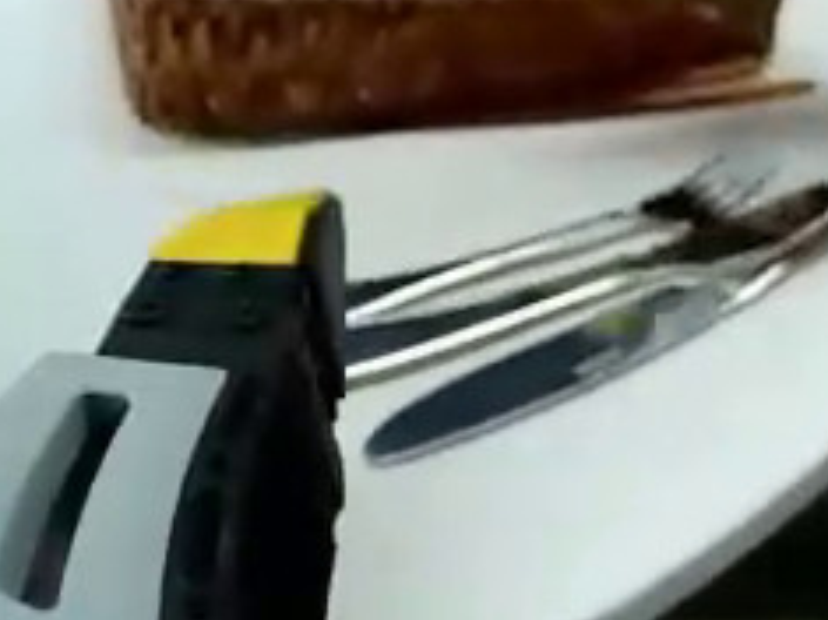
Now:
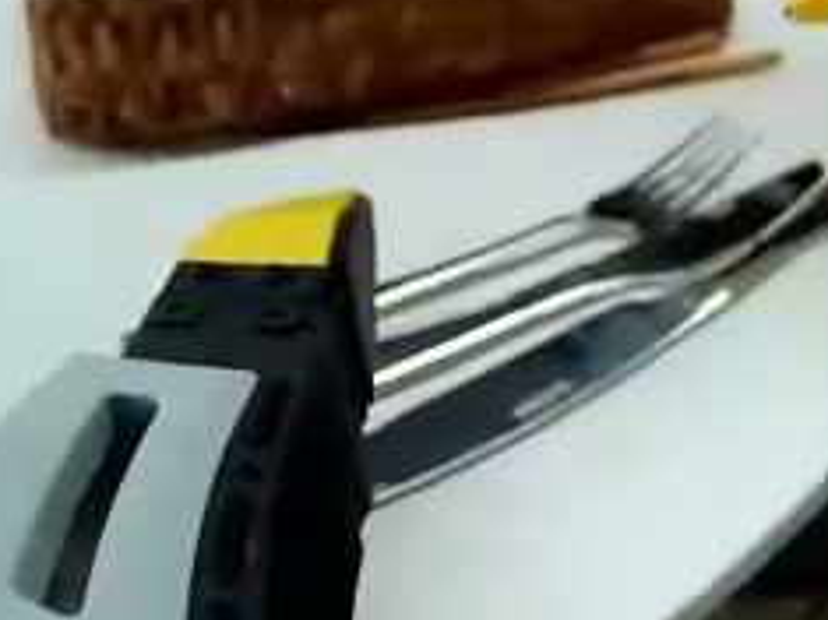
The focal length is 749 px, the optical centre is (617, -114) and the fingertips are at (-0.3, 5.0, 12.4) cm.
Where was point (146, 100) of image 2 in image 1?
[233, 95]
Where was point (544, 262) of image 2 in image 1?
[586, 253]
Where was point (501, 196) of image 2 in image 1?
[551, 195]
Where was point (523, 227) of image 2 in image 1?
[571, 221]
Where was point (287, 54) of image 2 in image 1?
[365, 59]
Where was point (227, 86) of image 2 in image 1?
[309, 86]
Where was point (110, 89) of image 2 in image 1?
[201, 83]
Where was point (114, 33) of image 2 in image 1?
[210, 31]
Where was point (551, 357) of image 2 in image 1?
[586, 337]
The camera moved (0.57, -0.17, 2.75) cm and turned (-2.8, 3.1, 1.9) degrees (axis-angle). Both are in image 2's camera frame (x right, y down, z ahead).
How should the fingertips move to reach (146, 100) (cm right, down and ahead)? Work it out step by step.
Match in image 1: (233, 95)
Lens distortion: too large to triangulate
Depth by eye ≈ 19.2 cm
Right of the camera ≈ -14.7 cm
Down from the camera ≈ 6.7 cm
From the fingertips = (right, down, depth) − fingertips = (-14.7, 6.7, 19.2) − (-0.3, 5.0, 12.4) = (-14.4, 1.7, 6.8) cm
Is that point where the fingertips would close? no
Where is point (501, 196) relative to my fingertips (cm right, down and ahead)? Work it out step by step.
Match in image 1: (551, 195)
Lens distortion: large, but it has little effect on this depth
With the camera's turn undone = (551, 195) rotated by (2.8, -3.1, -1.9) degrees = (521, 157)
Disparity in y = 157 − 196 = -39 px
Pixels from centre = 157 − (-114) = 271 px
Depth = (focal length × move down − pixels from centre × move ahead) / disparity = (749 × (-0.17) − 271 × 2.75) / (-39) = (-127.33 − 745.25) / (-39) = -872.58 / (-39) = 22.4 cm
Right of the camera ≈ -3.7 cm
Down from the camera ≈ 10.0 cm
From the fingertips = (right, down, depth) − fingertips = (-3.7, 10.0, 22.4) − (-0.3, 5.0, 12.4) = (-3.4, 5.0, 10.0) cm
Is that point where the fingertips would close? no
